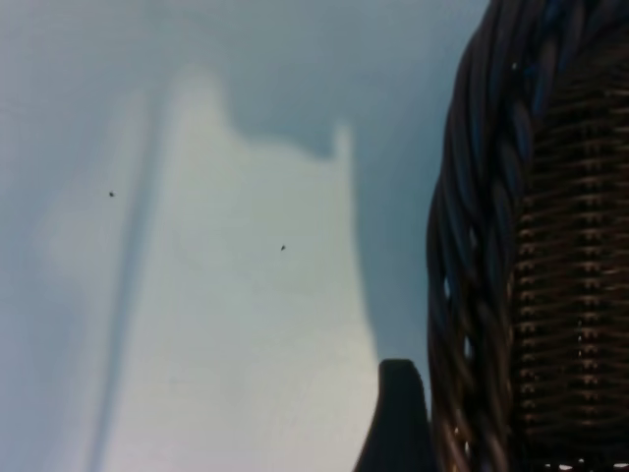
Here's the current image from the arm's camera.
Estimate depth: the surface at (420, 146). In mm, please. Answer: 193
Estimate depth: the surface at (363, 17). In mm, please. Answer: 187
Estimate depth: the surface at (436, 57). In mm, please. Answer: 188
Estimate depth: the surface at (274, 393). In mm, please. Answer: 207
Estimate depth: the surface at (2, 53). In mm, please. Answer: 188
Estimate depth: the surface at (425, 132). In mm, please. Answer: 192
